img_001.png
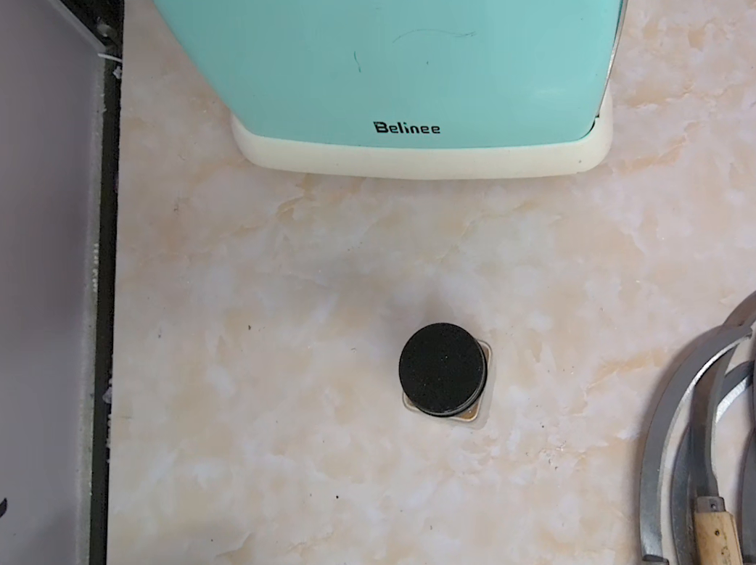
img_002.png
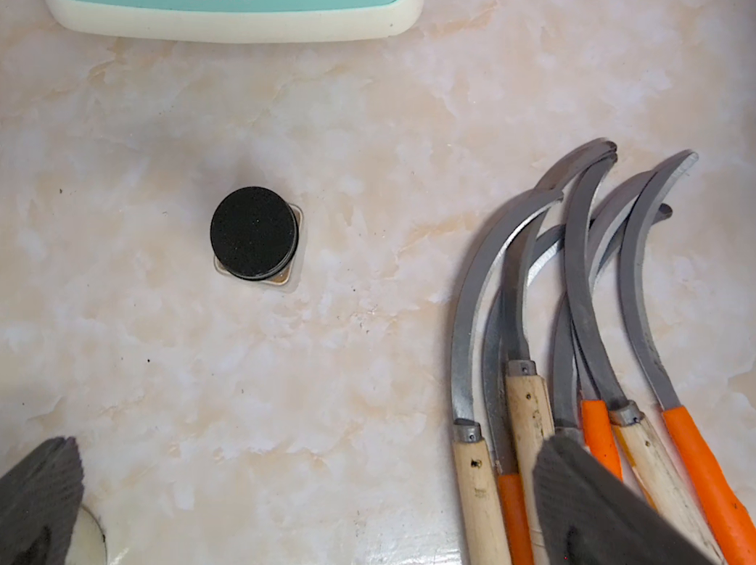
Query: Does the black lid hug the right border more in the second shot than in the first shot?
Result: no
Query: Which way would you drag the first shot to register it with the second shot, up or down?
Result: up
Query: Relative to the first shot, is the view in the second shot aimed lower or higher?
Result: lower
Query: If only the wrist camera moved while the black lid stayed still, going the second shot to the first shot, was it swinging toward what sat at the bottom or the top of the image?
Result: the top
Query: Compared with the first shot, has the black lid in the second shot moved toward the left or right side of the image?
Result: left
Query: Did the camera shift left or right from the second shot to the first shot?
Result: left
